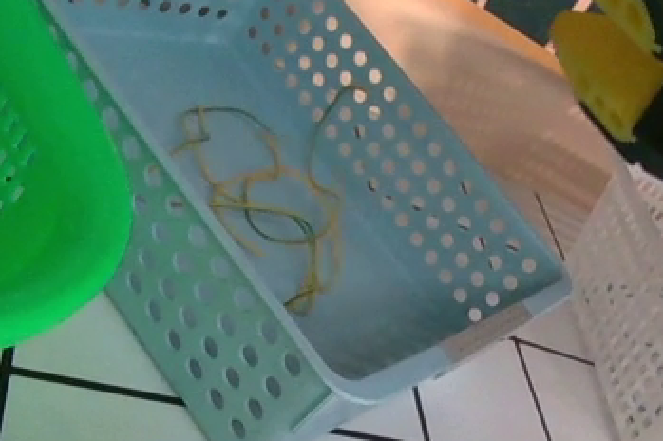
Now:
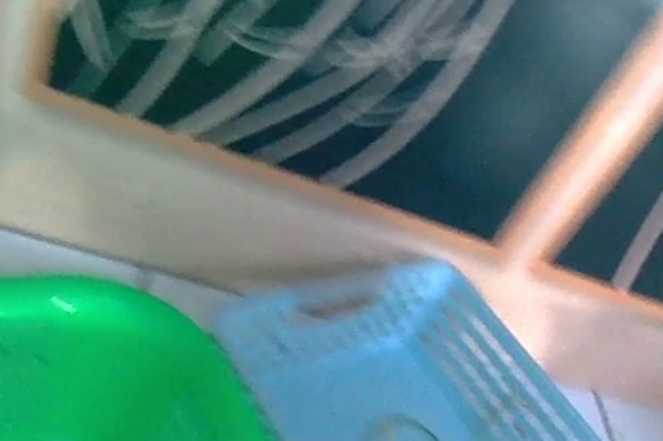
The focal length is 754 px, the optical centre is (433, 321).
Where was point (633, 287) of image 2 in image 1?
[493, 3]
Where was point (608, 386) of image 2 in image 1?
hidden
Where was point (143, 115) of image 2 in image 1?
out of view
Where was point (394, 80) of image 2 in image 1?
out of view
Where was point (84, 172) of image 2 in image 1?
out of view
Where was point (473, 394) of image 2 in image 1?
[308, 93]
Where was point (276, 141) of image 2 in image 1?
out of view
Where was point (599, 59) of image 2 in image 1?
out of view
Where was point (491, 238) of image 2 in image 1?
out of view
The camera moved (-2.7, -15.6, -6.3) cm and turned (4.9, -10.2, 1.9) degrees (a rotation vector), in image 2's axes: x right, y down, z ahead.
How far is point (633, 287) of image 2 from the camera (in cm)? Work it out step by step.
Match in image 1: (493, 3)
Lens distortion: small
Corrected for the turn = (493, 3) rotated by (-4.9, 10.2, -1.9) degrees = (618, 65)
Shift in y = 65 - 287 = -222 px
Pixels from centre = 65 - 321 = -256 px
Depth = (focal length · move down - pixels from centre · move ahead) / shift = (754 · (-15.6) - (-256) · (-6.3)) / (-222) = (-11762.4 - 1612.8) / (-222) = -13375.2 / (-222) = 60.2 cm
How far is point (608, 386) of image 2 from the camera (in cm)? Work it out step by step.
Match in image 1: hidden, so can't triangulate
Depth ≈ 68.2 cm
